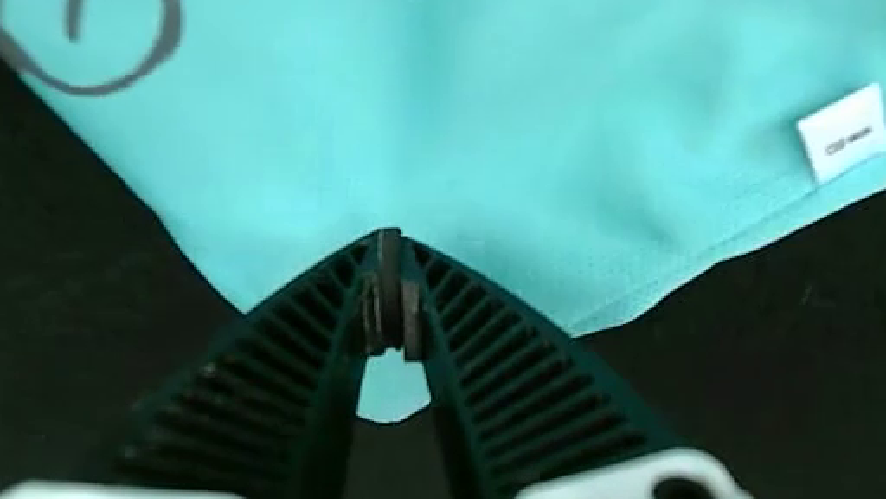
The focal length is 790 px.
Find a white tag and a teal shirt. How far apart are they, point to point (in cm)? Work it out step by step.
White tag: at (843, 134), depth ≈ 15.4 cm
Teal shirt: at (502, 2), depth ≈ 14.4 cm
Offset across the image ≈ 7.1 cm
Depth offset = 15.4 - 14.4 = 1.0 cm
Total distance = √(offset across the image² + depth offset²) = √(7.1² + 1.0²) = 7.2 cm
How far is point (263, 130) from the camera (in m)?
0.153
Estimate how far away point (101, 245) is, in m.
0.166
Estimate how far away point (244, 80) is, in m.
0.148
